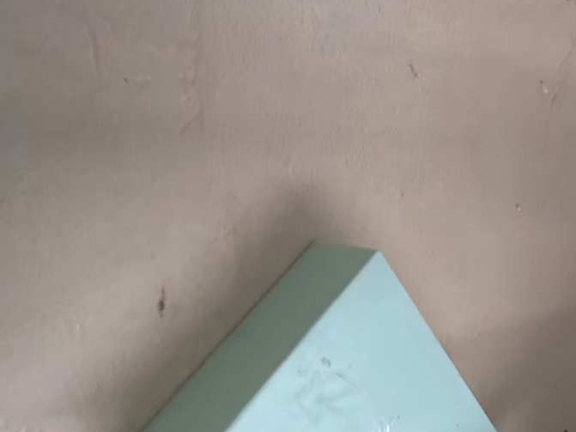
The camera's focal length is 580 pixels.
Input: What is the distance between the point at (512, 240) and the point at (470, 175), measured point to point, in centimeters?
Output: Somewhere around 3.7 cm.
Input: Tell me the distance from the camera to the point at (512, 240). I need it in centimeters.
Output: I'd say 23.8 cm.
Input: How far away from the viewer does the point at (470, 37) sit, in centimeters?
Output: Around 22.2 cm.
Input: Report the depth value at the point at (470, 175). I need it in centimeters.
Output: 22.6 cm, roughly.
Input: depth from camera for the point at (123, 374)
I need it in centimeters.
Output: 16.7 cm from the camera.
Input: Give the depth of the point at (10, 359) relative to the camera. I need it in centimeters.
Output: That's 15.5 cm.
